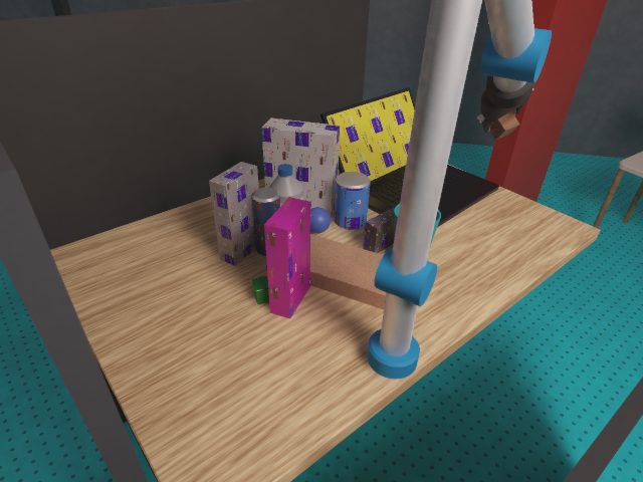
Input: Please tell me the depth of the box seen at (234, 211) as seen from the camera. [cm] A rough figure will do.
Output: 81
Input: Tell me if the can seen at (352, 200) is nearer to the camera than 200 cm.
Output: Yes
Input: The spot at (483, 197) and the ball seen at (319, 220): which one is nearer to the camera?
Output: ball seen at (319, 220)
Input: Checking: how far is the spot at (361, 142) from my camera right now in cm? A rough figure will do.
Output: 111
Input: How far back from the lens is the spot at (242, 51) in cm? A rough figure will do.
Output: 110
